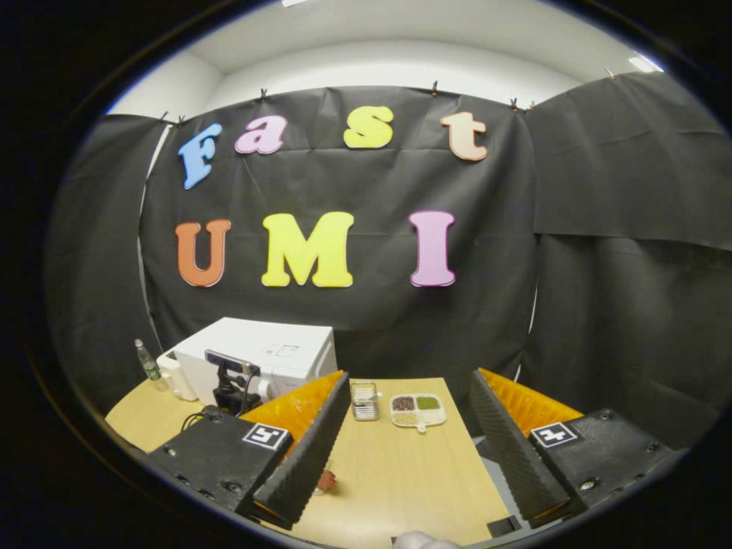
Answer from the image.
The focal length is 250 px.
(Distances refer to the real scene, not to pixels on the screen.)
Tell me how far it is between pixel (529, 174) and pixel (402, 309). No need to be exact. Don't use digits. Answer: Eighty-one centimetres
Depth of pixel (293, 195) from the viewer? No need to be exact. Don't use digits. Answer: Eighty-seven centimetres
Find the distance between pixel (502, 354) and the camera. No need to be exact. Don't use digits. Answer: Eighty-five centimetres
Can you see whether pixel (569, 216) or pixel (267, 189) is farther from the camera? Answer: Pixel (267, 189)
How far does pixel (529, 174) lie from the point of view of this shot? No need to be exact. Don't use digits. Answer: Seventy-five centimetres
does the camera sit more than 48 centimetres from pixel (402, 309)
Answer yes or no. Answer: Yes
